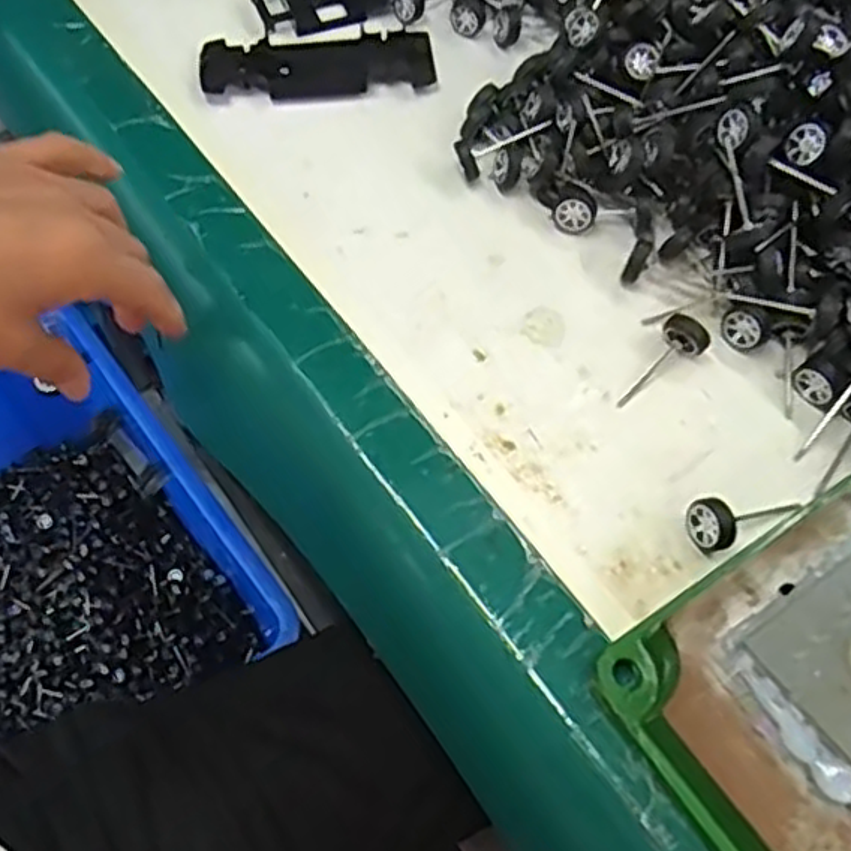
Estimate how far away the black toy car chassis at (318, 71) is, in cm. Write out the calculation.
Edges: (198, 73), (434, 62)
Actual size ≈ 12.9 cm
Apparent size = √((434 − 198)² + (73 − 62)²) = 236 px
Focal length ≈ 880 px
Distance from the camera = focal length × actual size ÷ apparent size = 880 × 12.9 ÷ 236 = 48.1 cm
